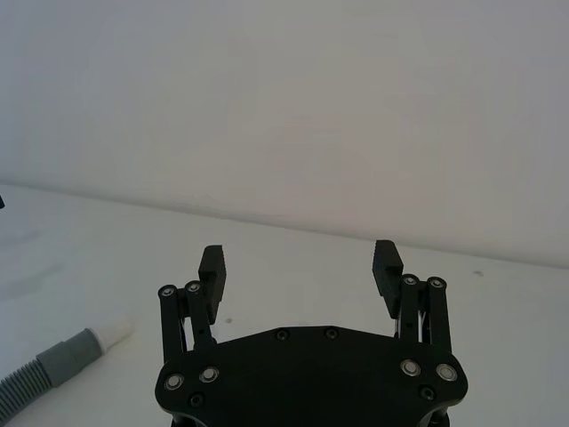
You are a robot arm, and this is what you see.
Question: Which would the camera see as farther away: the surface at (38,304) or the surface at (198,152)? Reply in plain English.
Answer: Looks like the surface at (198,152).

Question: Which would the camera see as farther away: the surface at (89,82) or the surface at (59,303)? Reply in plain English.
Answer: Looks like the surface at (89,82).

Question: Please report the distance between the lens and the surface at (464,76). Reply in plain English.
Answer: The surface at (464,76) sits about 0.334 meters away.

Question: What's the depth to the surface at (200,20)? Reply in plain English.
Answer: 0.362 meters.

